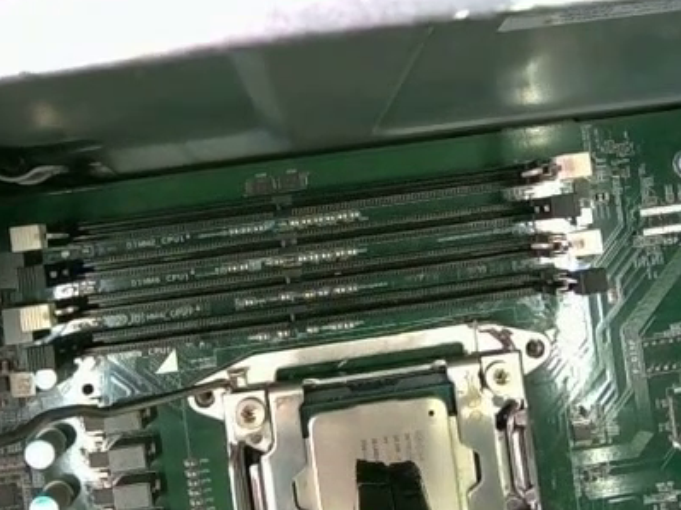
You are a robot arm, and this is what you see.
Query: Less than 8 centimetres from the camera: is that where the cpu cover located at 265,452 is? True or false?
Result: false
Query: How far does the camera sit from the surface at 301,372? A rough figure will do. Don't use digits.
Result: nineteen centimetres
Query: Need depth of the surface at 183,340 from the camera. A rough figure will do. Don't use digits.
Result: nineteen centimetres
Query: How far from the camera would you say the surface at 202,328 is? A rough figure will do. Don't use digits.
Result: nineteen centimetres
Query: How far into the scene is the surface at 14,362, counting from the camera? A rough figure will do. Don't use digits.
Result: nineteen centimetres
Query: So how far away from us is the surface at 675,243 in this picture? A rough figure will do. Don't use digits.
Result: nineteen centimetres
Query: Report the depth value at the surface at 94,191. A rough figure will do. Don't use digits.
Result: nineteen centimetres
